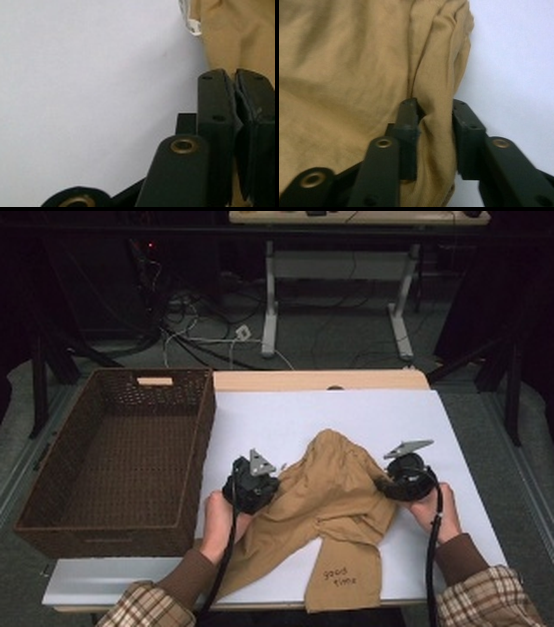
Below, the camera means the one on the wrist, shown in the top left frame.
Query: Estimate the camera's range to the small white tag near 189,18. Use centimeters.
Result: 17.3 cm.
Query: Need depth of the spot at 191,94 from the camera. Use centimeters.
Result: 15.4 cm.
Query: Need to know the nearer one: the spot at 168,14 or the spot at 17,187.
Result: The spot at 17,187.
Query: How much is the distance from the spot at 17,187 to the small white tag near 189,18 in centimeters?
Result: 11.5 cm.
